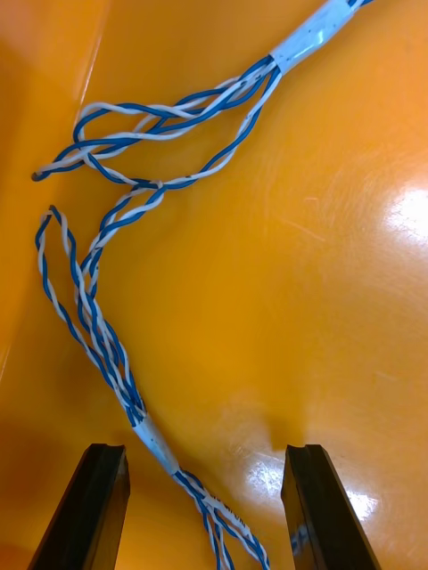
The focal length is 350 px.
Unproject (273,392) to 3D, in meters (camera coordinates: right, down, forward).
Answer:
(0.020, 0.032, 0.104)

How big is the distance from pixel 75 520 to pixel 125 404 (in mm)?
31

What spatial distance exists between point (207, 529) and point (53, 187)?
118 millimetres

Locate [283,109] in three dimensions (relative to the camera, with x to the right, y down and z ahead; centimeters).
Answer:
(1.8, -4.2, 8.3)

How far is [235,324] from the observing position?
9.8 cm

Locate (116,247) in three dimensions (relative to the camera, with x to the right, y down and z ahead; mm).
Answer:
(-24, -10, 93)

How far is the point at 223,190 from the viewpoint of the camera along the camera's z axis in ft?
0.290

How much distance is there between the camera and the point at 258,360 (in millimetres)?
101

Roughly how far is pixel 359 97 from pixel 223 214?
42 millimetres

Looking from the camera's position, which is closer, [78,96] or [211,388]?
[78,96]

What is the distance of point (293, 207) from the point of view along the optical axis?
0.089 metres

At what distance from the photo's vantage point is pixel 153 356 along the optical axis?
10.1cm

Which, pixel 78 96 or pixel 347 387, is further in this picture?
pixel 347 387

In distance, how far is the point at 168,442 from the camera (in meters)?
0.109

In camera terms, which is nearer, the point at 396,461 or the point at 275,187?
the point at 275,187

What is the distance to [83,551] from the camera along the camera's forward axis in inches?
2.75

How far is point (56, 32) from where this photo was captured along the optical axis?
6.9cm

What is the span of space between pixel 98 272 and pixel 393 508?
122 millimetres

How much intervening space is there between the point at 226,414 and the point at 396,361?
5.2 cm

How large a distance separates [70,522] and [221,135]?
0.094m

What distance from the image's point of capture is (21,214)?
0.082 m
